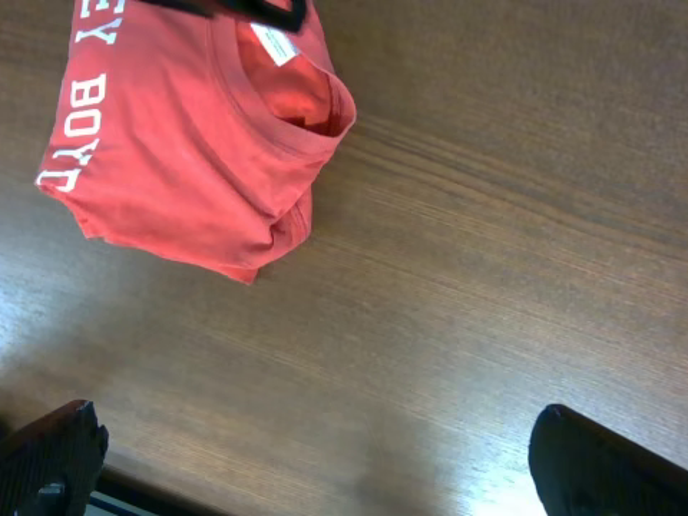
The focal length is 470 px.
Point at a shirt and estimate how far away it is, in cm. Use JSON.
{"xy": [189, 145], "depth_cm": 32.0}
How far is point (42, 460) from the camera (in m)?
0.075
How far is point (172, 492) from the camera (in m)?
0.399
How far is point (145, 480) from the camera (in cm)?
40.1
